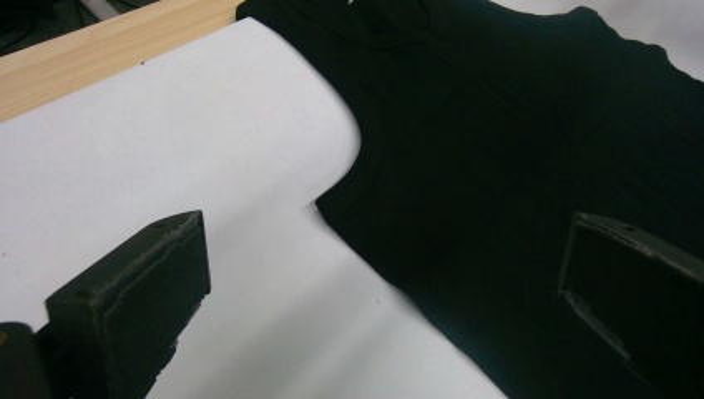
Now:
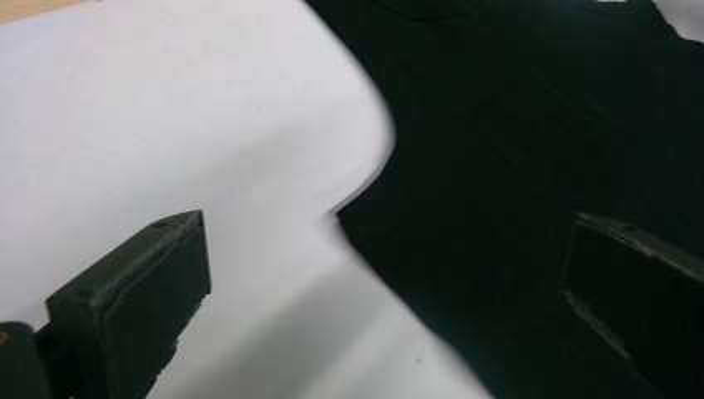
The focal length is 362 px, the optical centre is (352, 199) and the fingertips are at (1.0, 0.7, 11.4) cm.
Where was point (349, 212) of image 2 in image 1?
[324, 201]
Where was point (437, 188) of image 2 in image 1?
[392, 179]
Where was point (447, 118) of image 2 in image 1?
[402, 126]
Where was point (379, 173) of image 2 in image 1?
[347, 171]
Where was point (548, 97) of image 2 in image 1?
[491, 102]
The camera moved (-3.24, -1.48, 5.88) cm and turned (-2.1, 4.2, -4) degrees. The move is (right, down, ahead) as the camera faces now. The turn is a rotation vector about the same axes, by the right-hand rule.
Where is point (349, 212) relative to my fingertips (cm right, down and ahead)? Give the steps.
Match in image 1: (324, 201)
Lens distortion: small
With the camera's turn undone = (324, 201) rotated by (2.1, -4.2, 4) degrees = (297, 185)
Disparity in x = 297 - 349 = -52 px
Pixels from centre = 297 - 352 = -55 px
Depth = (focal length × move right - pixels from centre × move ahead) / disparity = (362 × (-3.24) - (-55) × 5.88) / (-52) = (-1172.88 - (-323.4)) / (-52) = -849.48 / (-52) = 16.3 cm
Right of the camera = (x - centre x) × depth / focal length = (349 - 352) × 16.3 / 362 = -0.1 cm
Down from the camera = (y - centre y) × depth / focal length = (212 - 199) × 16.3 / 362 = 0.6 cm
Offset = (right, down, depth) - fingertips = (-0.1, 0.6, 16.3) - (1.0, 0.7, 11.4) = (-1.1, -0.1, 4.9) cm
Between the fingers? no
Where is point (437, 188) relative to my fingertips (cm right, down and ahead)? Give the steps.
Match in image 1: (392, 179)
Lens distortion: small
With the camera's turn undone = (392, 179) rotated by (2.1, -4.2, 4) degrees = (367, 168)
Disparity in x = 367 - 437 = -70 px
Pixels from centre = 367 - 352 = 15 px
Depth = (focal length × move right - pixels from centre × move ahead) / disparity = (362 × (-3.24) - 15 × 5.88) / (-70) = (-1172.88 - 88.2) / (-70) = -1261.08 / (-70) = 18.0 cm
Right of the camera = (x - centre x) × depth / focal length = (437 - 352) × 18.0 / 362 = 4.2 cm
Down from the camera = (y - centre y) × depth / focal length = (188 - 199) × 18.0 / 362 = -0.5 cm
Offset = (right, down, depth) - fingertips = (4.2, -0.5, 18.0) - (1.0, 0.7, 11.4) = (3.2, -1.2, 6.6) cm
Between the fingers? no
